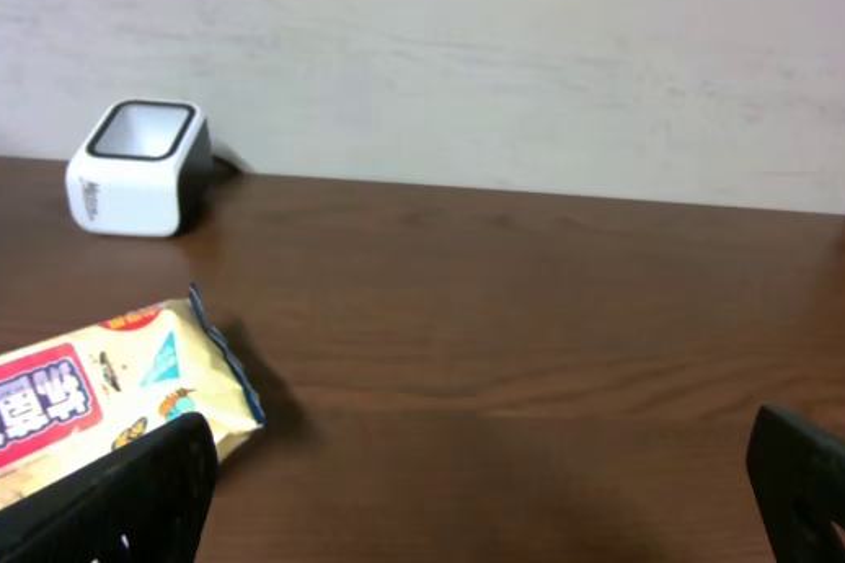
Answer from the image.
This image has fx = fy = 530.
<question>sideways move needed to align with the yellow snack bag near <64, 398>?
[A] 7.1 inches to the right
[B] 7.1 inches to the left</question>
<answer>B</answer>
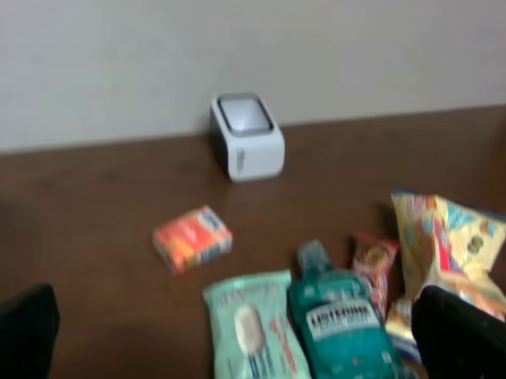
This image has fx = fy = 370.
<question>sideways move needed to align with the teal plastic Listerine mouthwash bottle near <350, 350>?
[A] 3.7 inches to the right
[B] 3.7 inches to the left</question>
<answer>A</answer>
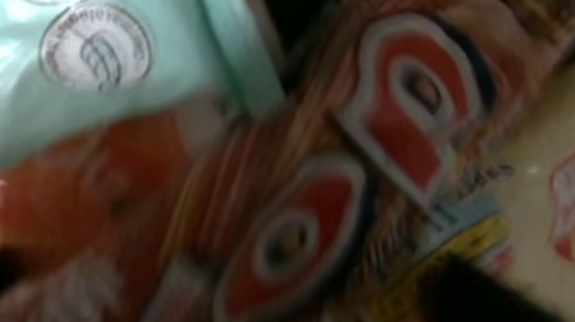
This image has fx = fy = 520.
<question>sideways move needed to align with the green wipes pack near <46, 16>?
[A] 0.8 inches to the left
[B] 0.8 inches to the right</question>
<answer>A</answer>
